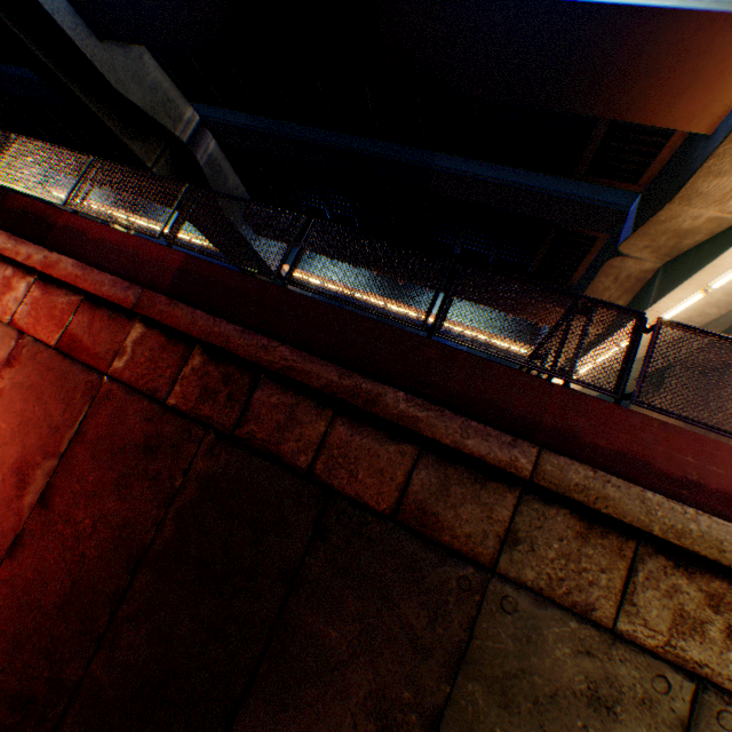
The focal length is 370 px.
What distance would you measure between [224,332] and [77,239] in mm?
4120

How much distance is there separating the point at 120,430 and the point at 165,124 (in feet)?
50.5

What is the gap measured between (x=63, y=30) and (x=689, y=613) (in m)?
19.5

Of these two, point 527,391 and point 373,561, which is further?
point 527,391

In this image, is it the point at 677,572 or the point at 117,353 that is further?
the point at 117,353

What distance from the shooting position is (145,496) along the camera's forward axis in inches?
200

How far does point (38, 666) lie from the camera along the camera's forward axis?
15.6ft

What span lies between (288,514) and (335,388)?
1699mm

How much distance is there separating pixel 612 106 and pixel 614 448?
7628 mm

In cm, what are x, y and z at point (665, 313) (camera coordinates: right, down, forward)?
(894, -156, 1095)

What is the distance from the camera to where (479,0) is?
22.8ft

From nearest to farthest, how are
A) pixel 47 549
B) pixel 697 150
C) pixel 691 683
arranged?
1. pixel 691 683
2. pixel 47 549
3. pixel 697 150

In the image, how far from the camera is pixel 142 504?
199 inches

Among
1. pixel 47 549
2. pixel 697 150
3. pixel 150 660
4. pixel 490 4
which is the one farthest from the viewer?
pixel 697 150

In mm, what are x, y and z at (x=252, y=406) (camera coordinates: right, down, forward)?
(-1572, 561, 5055)

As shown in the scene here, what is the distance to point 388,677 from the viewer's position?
3.99 metres

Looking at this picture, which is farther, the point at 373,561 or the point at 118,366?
the point at 118,366

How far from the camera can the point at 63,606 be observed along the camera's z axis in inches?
193

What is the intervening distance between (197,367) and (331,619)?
3.74 meters

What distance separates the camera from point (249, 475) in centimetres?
484

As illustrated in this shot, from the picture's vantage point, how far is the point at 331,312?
17.7 feet

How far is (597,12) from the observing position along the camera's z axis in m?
6.39

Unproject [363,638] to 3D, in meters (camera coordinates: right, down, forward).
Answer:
(-0.03, 3.08, 4.13)
